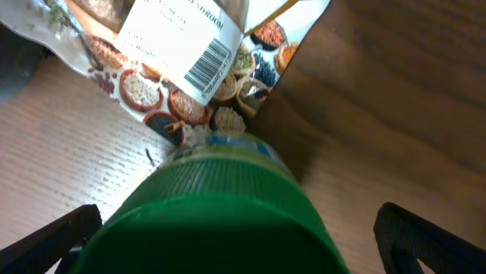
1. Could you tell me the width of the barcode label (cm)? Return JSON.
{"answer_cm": 1.3}
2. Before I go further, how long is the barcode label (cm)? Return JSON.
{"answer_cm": 2.2}
